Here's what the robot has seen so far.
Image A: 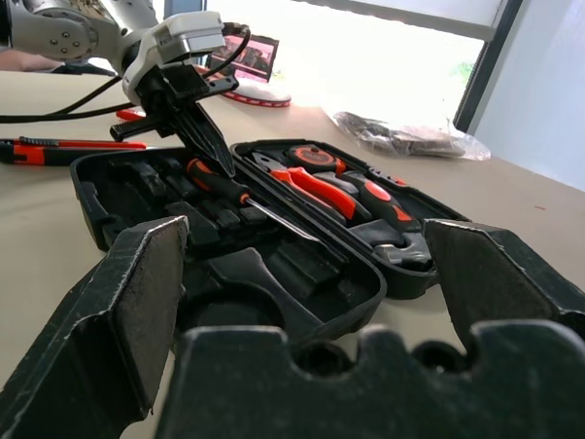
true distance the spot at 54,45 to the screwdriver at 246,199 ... 21 cm
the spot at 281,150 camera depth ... 43 cm
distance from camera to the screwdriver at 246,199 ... 30 cm
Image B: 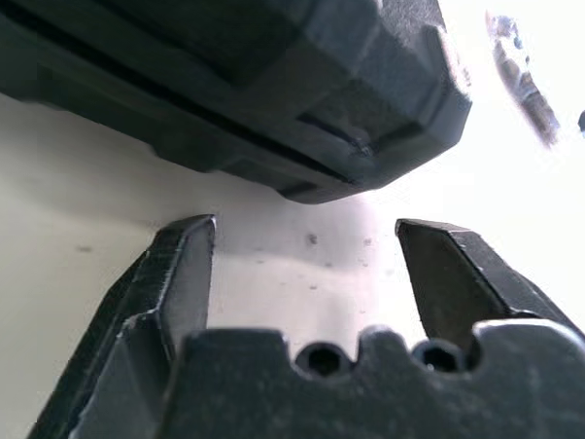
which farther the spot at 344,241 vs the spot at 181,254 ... the spot at 344,241
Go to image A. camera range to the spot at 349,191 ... 36 cm
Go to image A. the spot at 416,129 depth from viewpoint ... 63 cm
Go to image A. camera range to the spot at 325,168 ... 41 cm
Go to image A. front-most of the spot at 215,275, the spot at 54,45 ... the spot at 215,275
